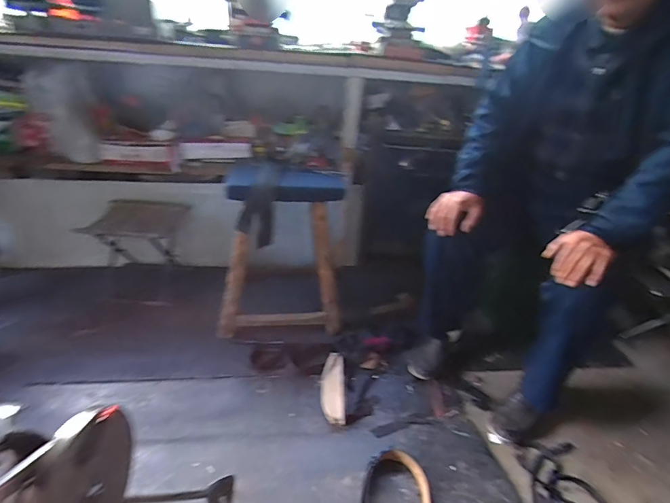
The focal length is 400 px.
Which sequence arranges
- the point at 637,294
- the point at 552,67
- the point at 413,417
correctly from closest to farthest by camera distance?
1. the point at 552,67
2. the point at 413,417
3. the point at 637,294

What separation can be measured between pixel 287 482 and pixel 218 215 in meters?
0.93

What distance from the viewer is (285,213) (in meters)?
1.33

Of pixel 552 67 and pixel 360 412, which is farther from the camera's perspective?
pixel 360 412

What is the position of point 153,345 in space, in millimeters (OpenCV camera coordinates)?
(-520, 268, 1144)

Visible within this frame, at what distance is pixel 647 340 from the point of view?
1169 mm

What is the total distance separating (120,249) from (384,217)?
93.9cm

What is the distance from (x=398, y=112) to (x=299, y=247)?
588 mm

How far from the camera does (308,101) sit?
1.34 m

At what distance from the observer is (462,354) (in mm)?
1165

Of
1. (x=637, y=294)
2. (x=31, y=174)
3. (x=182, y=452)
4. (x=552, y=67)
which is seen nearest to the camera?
(x=552, y=67)

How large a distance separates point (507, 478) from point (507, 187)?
2.289ft

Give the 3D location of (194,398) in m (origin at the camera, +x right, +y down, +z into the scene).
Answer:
(-0.360, 0.376, 1.025)

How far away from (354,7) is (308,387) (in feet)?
3.73

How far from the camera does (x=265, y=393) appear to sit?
3.518ft

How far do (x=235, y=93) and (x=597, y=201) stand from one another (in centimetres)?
111.5

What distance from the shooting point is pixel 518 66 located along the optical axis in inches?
34.03

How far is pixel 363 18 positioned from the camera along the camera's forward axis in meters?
1.24

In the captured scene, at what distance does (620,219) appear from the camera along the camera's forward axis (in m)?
0.80

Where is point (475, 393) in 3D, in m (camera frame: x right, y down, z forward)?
(0.385, 0.387, 1.098)

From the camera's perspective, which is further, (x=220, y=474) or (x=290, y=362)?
(x=290, y=362)

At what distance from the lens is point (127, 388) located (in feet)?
3.31

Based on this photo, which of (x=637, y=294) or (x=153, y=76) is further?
(x=153, y=76)
